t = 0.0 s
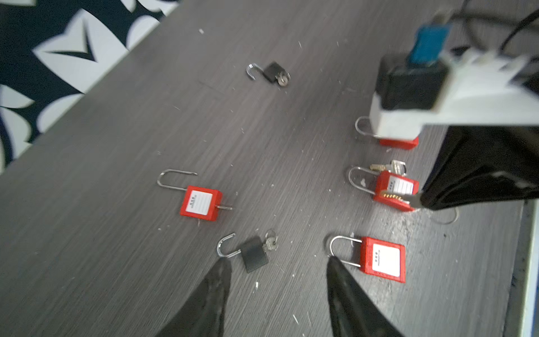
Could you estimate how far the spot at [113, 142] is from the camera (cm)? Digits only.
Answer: 32.5
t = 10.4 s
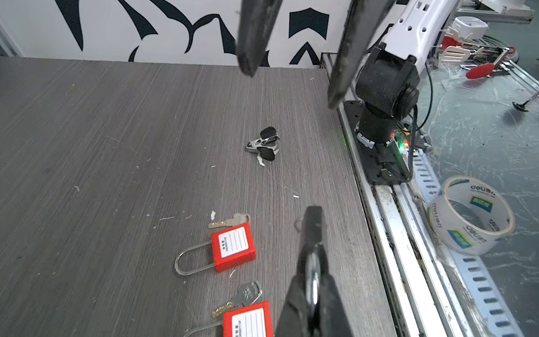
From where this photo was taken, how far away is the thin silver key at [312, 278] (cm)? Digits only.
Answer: 8.6
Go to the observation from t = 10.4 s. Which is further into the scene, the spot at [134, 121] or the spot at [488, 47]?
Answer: spot at [488, 47]
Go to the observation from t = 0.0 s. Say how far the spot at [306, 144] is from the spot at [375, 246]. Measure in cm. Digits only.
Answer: 15.8
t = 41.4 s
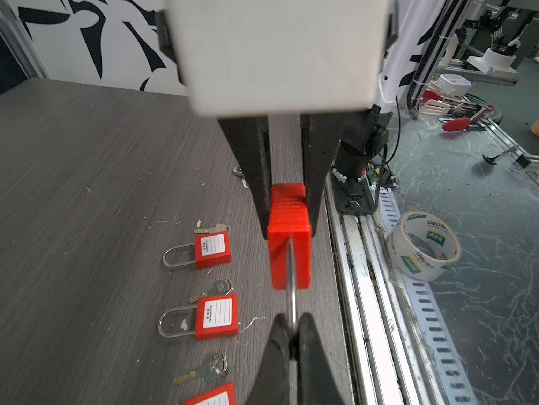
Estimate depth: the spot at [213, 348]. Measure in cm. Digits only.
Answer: 27.4
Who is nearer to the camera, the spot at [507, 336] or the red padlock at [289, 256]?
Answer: red padlock at [289, 256]
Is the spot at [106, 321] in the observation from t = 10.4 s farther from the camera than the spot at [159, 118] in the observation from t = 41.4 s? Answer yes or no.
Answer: no
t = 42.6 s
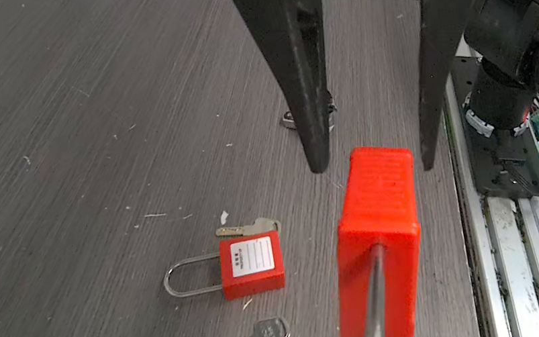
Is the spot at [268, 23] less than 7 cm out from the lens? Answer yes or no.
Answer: no
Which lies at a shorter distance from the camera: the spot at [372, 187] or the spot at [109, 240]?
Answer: spot at [372, 187]
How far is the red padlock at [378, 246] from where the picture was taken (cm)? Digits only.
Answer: 10.6
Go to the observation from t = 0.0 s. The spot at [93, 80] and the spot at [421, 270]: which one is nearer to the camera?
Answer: spot at [421, 270]
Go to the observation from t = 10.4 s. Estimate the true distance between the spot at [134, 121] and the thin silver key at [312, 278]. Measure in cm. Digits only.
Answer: 48.1
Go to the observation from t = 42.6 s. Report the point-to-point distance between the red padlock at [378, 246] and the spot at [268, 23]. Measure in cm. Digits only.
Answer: 7.7
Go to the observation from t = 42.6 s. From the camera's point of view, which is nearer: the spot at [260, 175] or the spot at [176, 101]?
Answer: spot at [260, 175]
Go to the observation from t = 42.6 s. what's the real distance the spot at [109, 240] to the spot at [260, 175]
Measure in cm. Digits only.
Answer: 13.2
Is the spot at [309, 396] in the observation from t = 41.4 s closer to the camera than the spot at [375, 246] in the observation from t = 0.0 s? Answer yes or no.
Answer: yes
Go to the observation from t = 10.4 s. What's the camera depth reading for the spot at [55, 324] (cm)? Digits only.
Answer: 29.1
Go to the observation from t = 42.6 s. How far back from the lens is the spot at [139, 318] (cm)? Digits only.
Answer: 35.6
